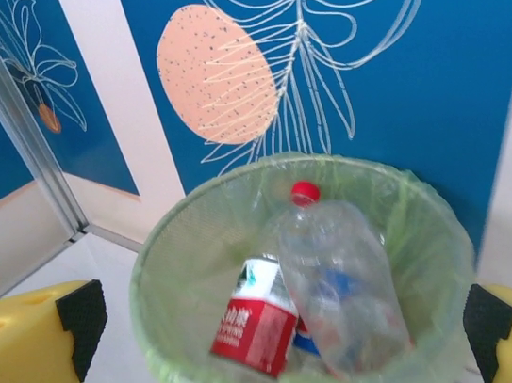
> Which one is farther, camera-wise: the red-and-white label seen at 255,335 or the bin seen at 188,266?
the bin
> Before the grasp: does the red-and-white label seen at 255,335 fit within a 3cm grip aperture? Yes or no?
no
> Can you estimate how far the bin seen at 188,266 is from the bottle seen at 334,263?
14.6cm
